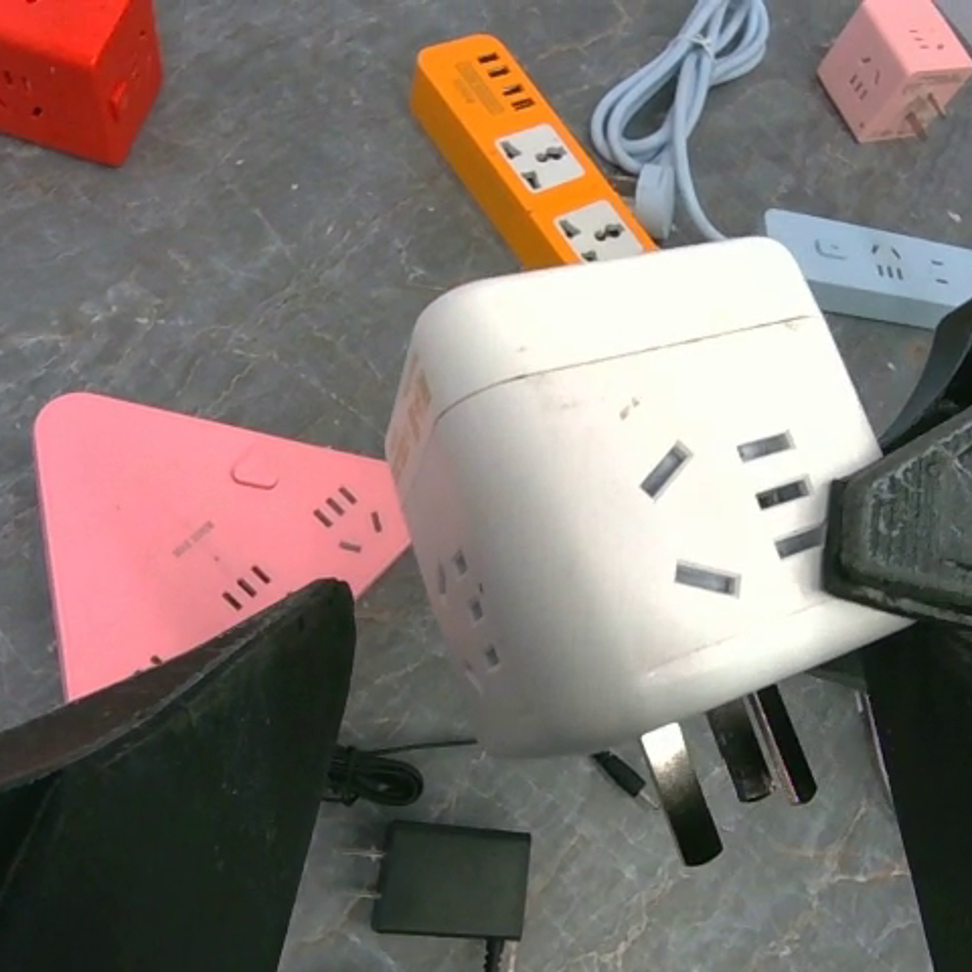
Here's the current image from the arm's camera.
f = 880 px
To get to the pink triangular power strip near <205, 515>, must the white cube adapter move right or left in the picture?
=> left
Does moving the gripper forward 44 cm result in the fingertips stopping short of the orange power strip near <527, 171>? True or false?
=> False.
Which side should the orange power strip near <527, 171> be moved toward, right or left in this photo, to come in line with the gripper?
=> right
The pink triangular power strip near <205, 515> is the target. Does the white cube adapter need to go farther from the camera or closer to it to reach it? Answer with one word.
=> farther
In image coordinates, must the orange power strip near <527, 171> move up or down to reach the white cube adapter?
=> down
